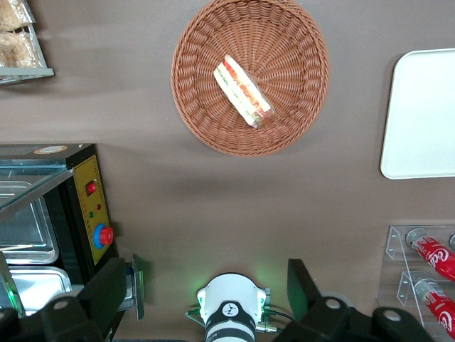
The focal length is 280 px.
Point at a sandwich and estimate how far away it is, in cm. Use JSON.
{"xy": [242, 88], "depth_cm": 48.6}
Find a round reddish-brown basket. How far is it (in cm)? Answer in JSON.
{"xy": [206, 121], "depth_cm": 57.5}
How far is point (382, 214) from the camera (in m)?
0.665
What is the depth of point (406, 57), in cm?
53.5
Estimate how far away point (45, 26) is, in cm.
54.0
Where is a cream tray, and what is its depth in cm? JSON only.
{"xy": [419, 114], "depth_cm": 57.4}
